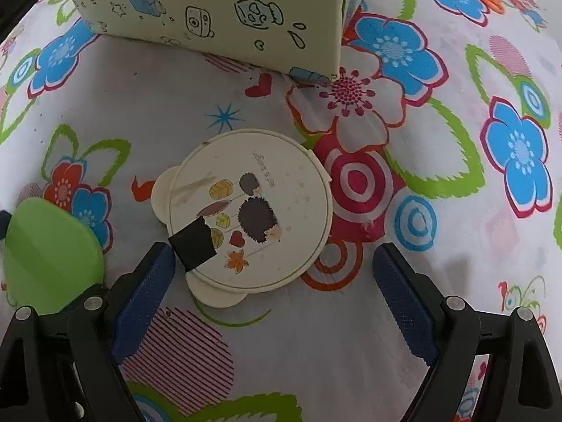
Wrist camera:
depth reading for the round printed lid seen at (256, 187) ... 118 mm
width (the round printed lid seen at (256, 187)) ... 73 mm
